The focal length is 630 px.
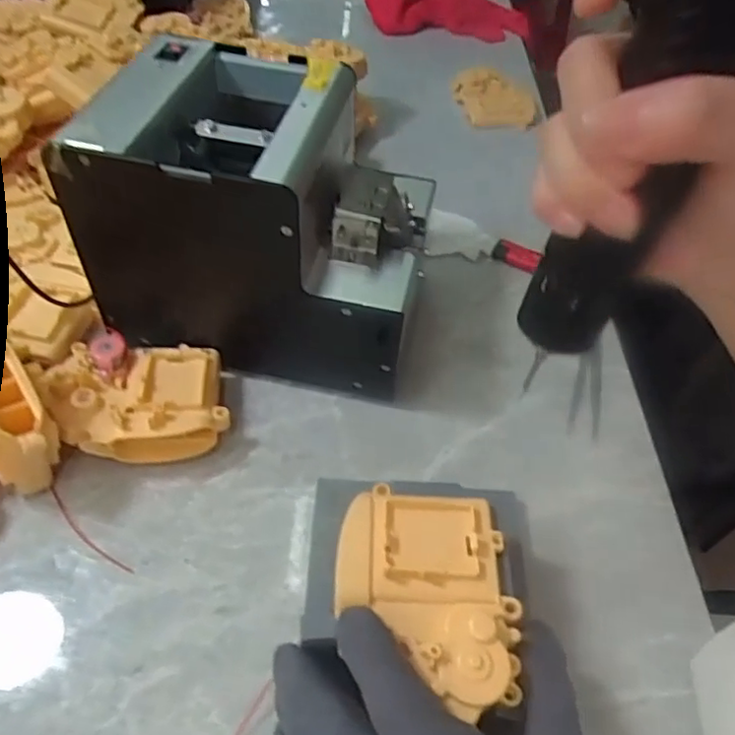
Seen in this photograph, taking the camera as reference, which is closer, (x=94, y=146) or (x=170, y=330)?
(x=94, y=146)

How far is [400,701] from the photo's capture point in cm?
22.3

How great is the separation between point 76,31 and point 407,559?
52.5cm

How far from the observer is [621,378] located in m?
0.411

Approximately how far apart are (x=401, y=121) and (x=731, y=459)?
0.627 meters

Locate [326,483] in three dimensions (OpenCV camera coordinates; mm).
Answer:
(-22, 63, 342)

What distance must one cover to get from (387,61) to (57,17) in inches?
12.39

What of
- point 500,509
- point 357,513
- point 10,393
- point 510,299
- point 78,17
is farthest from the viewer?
point 78,17

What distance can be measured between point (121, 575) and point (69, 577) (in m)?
0.025

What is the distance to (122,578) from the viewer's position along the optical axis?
0.312 m

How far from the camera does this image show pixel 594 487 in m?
0.360

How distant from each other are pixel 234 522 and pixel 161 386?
0.090m

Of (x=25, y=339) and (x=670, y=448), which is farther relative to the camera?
(x=670, y=448)

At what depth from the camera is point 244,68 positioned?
373mm

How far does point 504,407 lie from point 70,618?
26.1cm

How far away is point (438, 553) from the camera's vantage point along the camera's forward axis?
27.1 cm

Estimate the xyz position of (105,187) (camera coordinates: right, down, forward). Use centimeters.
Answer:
(-14.1, -9.7, 33.9)

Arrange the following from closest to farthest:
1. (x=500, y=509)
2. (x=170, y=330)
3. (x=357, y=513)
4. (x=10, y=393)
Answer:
(x=357, y=513) < (x=10, y=393) < (x=500, y=509) < (x=170, y=330)

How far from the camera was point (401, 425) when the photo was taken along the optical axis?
1.250 ft

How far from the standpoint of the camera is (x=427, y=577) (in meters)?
0.262

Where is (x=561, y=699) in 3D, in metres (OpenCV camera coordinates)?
(0.074, 0.128, 0.242)

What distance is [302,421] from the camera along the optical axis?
14.97 inches

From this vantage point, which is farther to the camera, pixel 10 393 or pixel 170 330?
pixel 170 330
